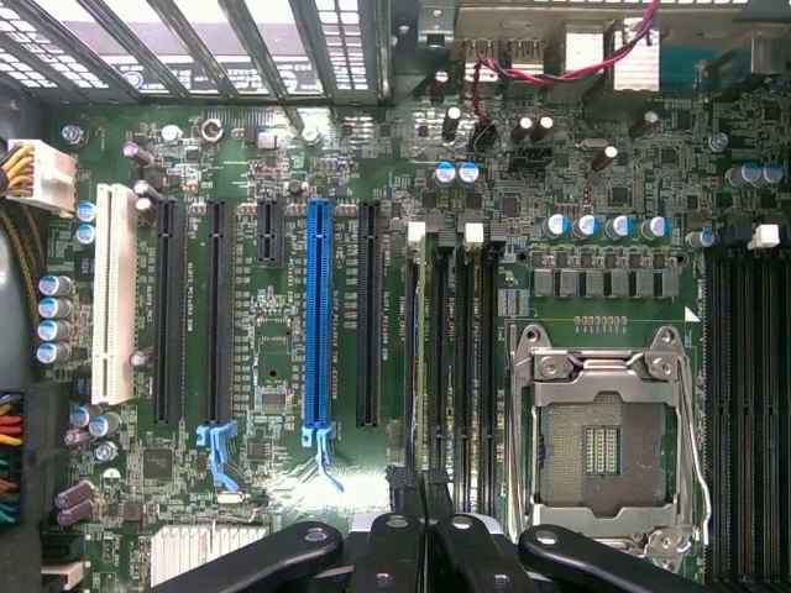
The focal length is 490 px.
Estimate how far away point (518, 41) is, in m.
0.188
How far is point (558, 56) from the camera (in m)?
0.189
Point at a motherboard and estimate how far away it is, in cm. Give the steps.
Location: (366, 293)
Endpoints: (44, 349), (706, 337)
Span in pixels = √((706 − 44)² + (349 − 337)²) = 662 px
Actual span ≈ 27.3 cm
Distance from the camera = focal length × actual span ÷ span in pixels = 490 × 27.3 ÷ 662 = 20.2 cm
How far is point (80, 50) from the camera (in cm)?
16.6
